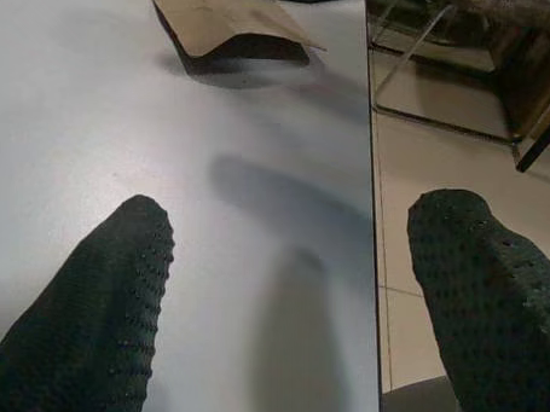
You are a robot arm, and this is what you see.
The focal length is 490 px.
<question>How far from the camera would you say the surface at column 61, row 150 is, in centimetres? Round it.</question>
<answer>About 15 centimetres from the camera.</answer>
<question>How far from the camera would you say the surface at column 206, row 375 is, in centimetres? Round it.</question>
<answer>About 12 centimetres from the camera.</answer>
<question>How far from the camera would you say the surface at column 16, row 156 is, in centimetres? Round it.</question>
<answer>About 14 centimetres from the camera.</answer>
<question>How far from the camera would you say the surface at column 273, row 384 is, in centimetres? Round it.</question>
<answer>About 12 centimetres from the camera.</answer>
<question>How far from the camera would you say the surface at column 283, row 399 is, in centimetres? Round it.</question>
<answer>About 12 centimetres from the camera.</answer>
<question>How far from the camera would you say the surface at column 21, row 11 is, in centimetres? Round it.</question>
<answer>About 19 centimetres from the camera.</answer>
